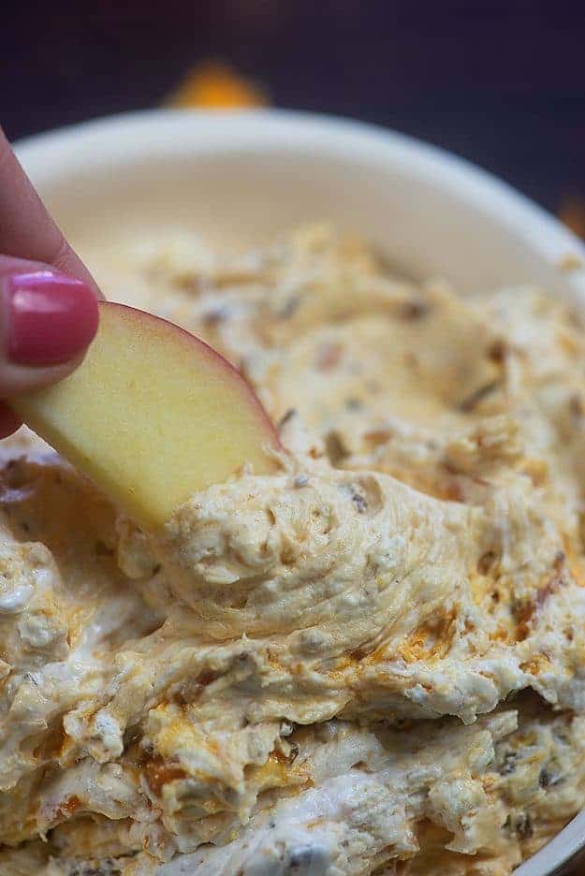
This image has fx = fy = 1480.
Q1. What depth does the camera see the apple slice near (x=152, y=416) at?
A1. 0.203 m.

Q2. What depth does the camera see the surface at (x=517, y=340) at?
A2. 0.275 m.

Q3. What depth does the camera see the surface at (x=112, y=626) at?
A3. 0.212 m.

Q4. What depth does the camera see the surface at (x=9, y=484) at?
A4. 0.220 m.

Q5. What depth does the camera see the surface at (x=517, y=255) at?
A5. 0.303 m.

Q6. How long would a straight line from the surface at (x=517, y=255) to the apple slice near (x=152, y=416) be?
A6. 0.125 m.

